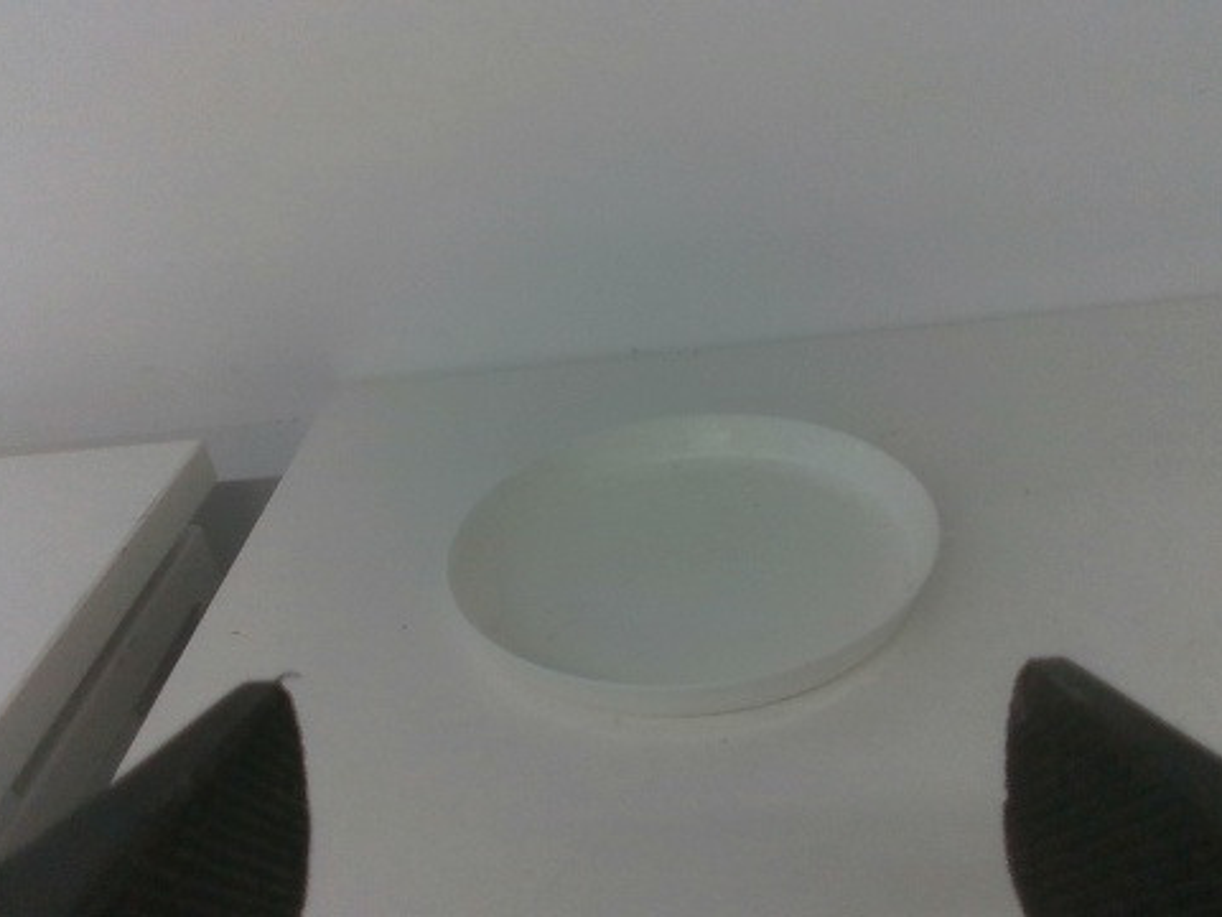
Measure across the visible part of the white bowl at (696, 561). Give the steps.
Actual span ≈ 18.0 cm
Opposite edges: (449, 577), (934, 554)
Span in the image = √((934 - 449)² + (577 - 554)²) = 486 px
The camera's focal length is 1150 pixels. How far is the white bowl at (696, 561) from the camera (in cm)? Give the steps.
Distance from the camera = focal length × actual span / span in the image = 1150 × 18.0 / 486 = 42.6 cm
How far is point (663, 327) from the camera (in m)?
0.622
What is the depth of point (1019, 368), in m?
0.561
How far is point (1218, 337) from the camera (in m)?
0.562
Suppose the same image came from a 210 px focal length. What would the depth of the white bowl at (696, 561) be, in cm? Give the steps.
Distance from the camera = focal length × actual span / span in the image = 210 × 18.0 / 486 = 7.8 cm
